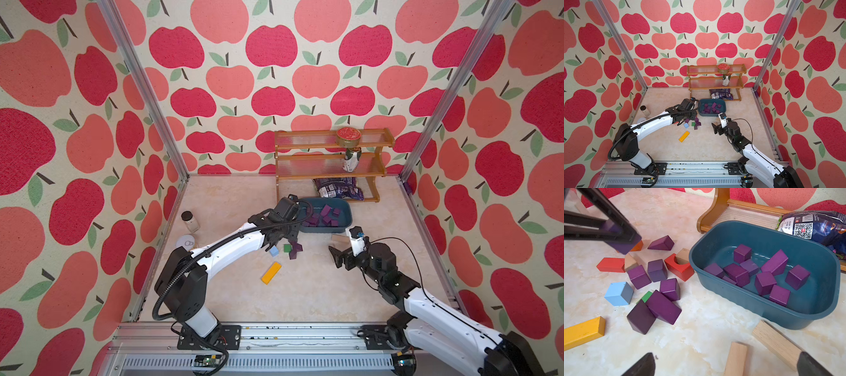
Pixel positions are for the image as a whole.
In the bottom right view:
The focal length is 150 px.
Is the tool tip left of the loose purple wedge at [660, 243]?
No.
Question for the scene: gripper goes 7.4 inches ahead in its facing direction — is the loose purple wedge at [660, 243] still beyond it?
Yes.
